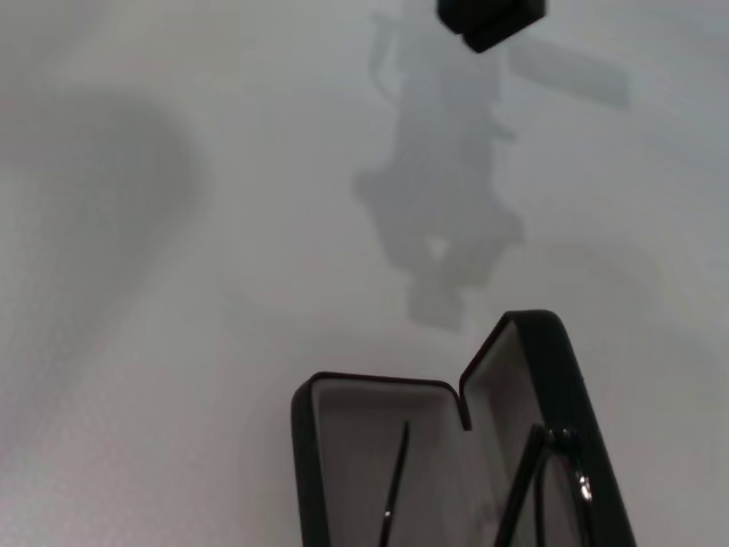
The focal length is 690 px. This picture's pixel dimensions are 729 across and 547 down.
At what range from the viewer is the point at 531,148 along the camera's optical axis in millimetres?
409

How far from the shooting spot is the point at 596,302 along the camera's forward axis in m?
0.36

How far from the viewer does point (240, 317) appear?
28.0 cm

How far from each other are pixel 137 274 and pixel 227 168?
7.0 centimetres

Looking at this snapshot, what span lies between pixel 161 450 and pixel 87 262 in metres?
0.08

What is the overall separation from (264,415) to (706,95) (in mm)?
424

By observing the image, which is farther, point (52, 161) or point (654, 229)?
point (654, 229)

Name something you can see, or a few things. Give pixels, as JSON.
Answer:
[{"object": "case", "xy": [305, 456]}]

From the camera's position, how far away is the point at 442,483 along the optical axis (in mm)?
266

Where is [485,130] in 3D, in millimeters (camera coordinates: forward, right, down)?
(401, 66, -84)

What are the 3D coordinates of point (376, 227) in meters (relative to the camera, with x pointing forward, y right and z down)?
(0.334, 0.002, -0.023)

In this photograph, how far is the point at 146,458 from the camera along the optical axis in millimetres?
241

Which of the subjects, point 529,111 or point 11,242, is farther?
point 529,111

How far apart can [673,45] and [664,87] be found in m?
0.06

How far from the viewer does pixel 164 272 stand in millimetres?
278

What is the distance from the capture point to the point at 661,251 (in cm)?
40.7

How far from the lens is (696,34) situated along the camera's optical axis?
0.55 meters

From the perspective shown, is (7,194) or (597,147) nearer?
(7,194)
